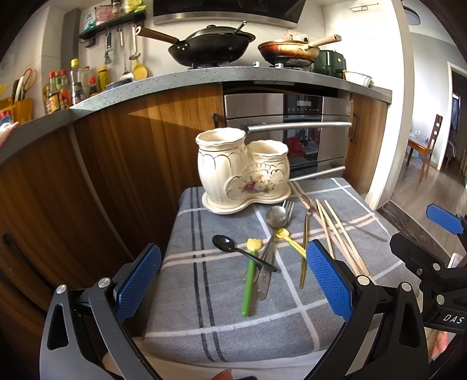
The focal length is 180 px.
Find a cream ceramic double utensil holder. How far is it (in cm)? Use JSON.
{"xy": [239, 174], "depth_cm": 29.5}
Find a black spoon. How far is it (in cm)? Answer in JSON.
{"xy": [222, 242], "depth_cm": 28.5}
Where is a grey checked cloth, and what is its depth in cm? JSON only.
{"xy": [195, 322], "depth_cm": 18.1}
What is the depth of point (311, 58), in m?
0.62
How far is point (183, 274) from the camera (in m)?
0.24
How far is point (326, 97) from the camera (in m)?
0.56
